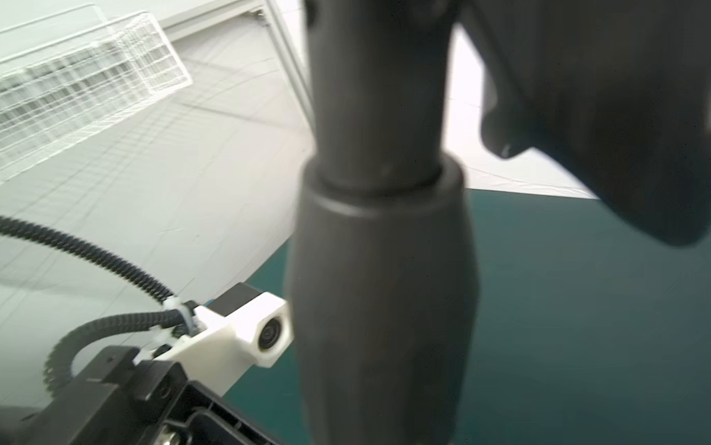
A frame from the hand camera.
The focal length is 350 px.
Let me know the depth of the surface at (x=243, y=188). Looks like 70.1 cm.
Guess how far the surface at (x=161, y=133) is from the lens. Around 59.1 cm.
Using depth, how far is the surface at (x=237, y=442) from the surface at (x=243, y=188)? Estimated: 59.3 cm.
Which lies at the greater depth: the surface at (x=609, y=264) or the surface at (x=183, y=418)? That would be the surface at (x=609, y=264).
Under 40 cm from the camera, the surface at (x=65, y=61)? no
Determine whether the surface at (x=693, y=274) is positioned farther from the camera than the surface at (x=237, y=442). yes
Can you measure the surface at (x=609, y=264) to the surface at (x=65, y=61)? About 74.0 cm, straight-line.
